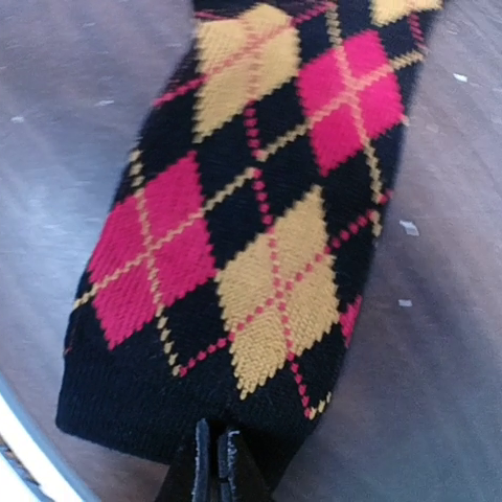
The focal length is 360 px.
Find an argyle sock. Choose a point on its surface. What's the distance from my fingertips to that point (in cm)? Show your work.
Where the fingertips would meet: pixel (212, 438), depth ≈ 9.2 cm
Argyle sock: pixel (219, 295), depth ≈ 9.5 cm
Forward = object depth - fingertip depth = 9.5 - 9.2 = 0.3 cm
Right of the fingertips ≈ 0.2 cm
Down from the fingertips ≈ -4.2 cm
Distance = sqrt(forward^2 + right^2 + down^2) = sqrt(0.3^2 + 0.2^2 + (-4.2)^2) = 4.2 cm
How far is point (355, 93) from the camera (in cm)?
9.9
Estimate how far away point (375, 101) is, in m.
0.099
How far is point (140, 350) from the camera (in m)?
0.095
